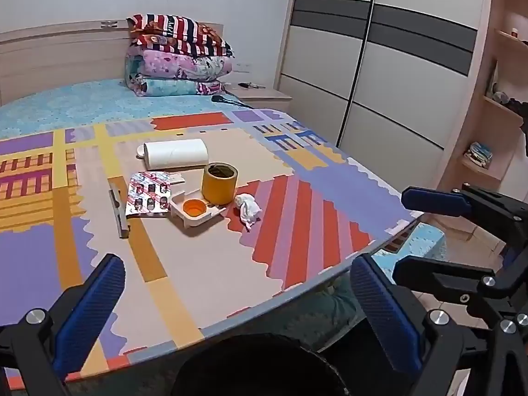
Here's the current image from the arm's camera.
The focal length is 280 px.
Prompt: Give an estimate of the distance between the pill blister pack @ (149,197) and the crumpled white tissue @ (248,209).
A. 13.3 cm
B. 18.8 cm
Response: A

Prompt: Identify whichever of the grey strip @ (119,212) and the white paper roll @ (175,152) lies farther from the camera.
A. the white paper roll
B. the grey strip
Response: A

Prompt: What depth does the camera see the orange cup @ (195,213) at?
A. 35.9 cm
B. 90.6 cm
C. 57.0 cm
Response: A

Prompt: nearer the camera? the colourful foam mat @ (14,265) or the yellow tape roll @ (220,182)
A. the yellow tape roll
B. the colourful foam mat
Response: B

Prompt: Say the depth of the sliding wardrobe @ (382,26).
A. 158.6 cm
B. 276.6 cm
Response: A

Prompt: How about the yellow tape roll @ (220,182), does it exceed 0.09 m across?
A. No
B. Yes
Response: A

